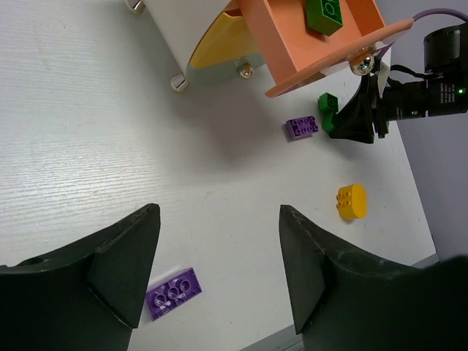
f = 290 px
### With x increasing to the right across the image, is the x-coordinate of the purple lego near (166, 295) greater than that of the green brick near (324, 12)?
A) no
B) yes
A

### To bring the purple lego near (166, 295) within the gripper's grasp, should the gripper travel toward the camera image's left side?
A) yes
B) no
A

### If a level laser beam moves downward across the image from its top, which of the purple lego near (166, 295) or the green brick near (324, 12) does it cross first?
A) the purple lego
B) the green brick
B

